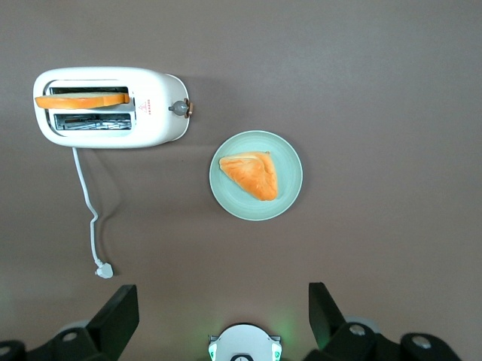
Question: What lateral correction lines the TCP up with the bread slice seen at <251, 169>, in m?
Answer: right: 0.023 m

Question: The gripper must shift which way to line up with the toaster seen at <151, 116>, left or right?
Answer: left

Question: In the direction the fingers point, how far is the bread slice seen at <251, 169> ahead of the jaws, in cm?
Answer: 44.5 cm

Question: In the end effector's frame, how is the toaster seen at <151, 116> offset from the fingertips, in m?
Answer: left: 0.139 m, up: 0.116 m, forward: 0.321 m

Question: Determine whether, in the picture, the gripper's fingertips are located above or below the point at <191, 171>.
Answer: below

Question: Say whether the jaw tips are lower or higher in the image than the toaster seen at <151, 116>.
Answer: lower

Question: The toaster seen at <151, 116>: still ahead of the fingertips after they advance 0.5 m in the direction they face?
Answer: no

